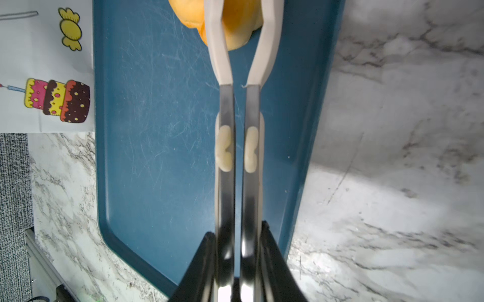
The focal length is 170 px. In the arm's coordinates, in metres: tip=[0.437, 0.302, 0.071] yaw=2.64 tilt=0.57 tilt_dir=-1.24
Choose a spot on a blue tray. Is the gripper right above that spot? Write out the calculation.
Blue tray: pixel (157, 86)
Where the gripper would land: (237, 243)
Gap right in the picture ≈ -0.118 m
Gap up in the picture ≈ 0.103 m
Picture right, in the arm's axes = (cos(yaw), sin(yaw)) = (cos(2.64), sin(2.64)) = (-0.877, 0.481)
Picture up, in the arm's axes = (-sin(yaw), cos(yaw)) = (-0.481, -0.877)
Move = gap right * picture right + gap up * picture up = -0.118 * (-0.877, 0.481) + 0.103 * (-0.481, -0.877) = (0.054, -0.147) m
Target = tip + move = (0.437, 0.302) + (0.054, -0.147) = (0.491, 0.155) m
Length of the move = sqrt(0.054^2 + (-0.147)^2) = 0.157 m
Lined up (within 0.02 m)? 0.157 >= 0.02, so no
